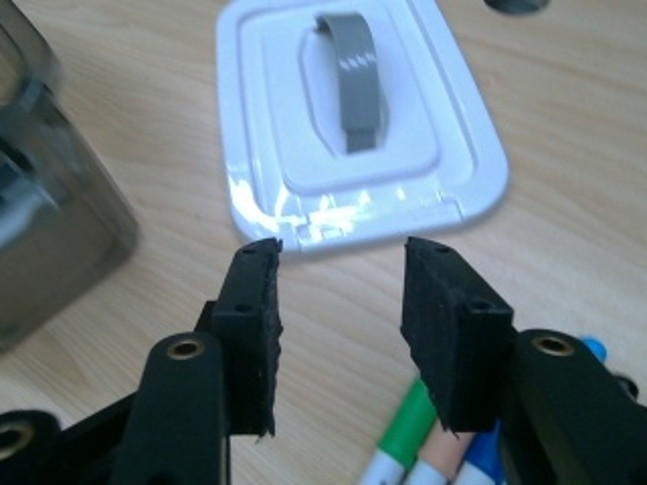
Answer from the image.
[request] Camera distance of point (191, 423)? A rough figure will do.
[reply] about 5 cm
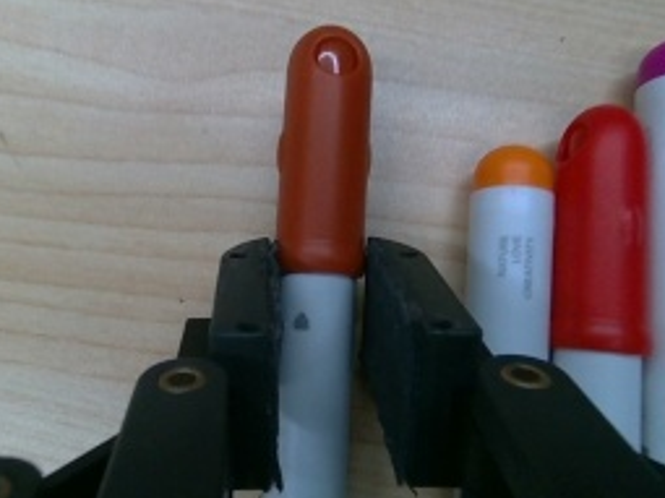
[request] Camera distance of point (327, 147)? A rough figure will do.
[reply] about 9 cm
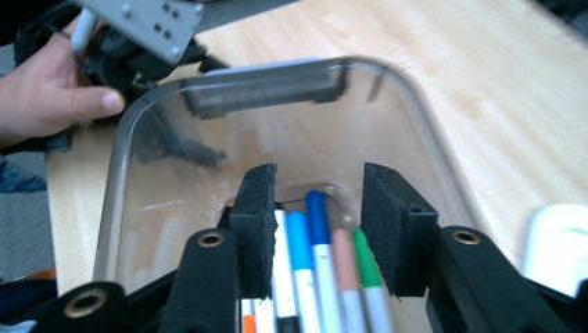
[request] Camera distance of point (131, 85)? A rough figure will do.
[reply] about 23 cm
